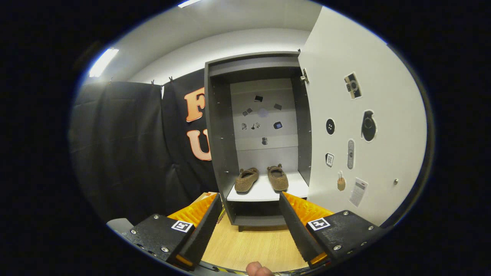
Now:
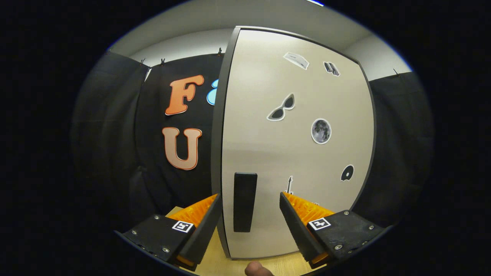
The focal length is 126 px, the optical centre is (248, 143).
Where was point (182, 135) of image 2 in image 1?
[202, 134]
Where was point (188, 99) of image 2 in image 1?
[201, 107]
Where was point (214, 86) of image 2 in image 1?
hidden
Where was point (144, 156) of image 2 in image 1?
[174, 157]
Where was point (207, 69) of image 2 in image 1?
hidden
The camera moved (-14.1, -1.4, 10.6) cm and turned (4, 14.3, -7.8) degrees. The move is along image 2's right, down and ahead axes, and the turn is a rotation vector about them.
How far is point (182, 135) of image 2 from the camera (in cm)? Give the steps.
Match in image 1: (202, 134)
Lens distortion: too large to triangulate
Estimated depth ≈ 68.9 cm
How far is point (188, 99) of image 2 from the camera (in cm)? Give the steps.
Match in image 1: (201, 107)
Lens distortion: too large to triangulate
Estimated depth ≈ 67.6 cm
